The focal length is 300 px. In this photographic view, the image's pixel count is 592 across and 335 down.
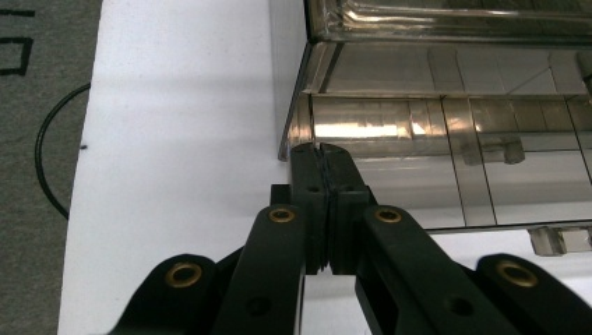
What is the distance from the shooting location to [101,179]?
0.516 feet

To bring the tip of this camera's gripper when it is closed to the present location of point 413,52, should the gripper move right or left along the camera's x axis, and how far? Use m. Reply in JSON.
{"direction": "right", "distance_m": 0.023}

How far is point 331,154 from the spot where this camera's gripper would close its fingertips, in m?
0.012

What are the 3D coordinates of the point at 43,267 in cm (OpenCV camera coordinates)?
(-58.5, 23.1, 69.7)

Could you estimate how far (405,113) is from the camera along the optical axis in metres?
0.179

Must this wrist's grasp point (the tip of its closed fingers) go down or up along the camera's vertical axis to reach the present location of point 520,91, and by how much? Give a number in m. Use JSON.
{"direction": "up", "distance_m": 0.027}

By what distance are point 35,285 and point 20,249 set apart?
3.68 inches

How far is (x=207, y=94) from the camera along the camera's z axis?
177 mm

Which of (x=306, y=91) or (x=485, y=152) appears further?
(x=485, y=152)

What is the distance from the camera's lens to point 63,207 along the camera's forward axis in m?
0.736

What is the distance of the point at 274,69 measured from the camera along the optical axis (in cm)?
17.7

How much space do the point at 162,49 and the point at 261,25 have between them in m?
0.063

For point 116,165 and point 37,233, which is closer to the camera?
point 116,165

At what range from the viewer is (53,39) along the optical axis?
0.844 metres

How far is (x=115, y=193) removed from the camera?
15.6 cm

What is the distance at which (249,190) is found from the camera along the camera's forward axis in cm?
16.6

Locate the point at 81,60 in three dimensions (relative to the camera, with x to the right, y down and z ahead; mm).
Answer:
(-598, -299, 837)

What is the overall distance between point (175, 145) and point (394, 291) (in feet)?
0.466

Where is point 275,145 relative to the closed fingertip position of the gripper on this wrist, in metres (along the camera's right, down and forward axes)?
(-0.022, -0.015, 0.063)

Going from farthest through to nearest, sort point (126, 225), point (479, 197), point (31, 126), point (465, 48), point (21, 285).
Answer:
point (31, 126)
point (21, 285)
point (479, 197)
point (126, 225)
point (465, 48)

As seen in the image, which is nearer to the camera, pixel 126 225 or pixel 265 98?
pixel 126 225

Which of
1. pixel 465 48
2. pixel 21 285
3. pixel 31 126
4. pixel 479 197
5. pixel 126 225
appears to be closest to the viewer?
pixel 465 48

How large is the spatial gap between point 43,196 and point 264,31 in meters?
0.823

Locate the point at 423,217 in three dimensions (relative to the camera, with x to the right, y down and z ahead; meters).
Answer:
(0.072, 0.028, 0.171)

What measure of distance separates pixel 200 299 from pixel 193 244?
0.109m

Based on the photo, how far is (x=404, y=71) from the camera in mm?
81

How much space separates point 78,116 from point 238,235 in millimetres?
856
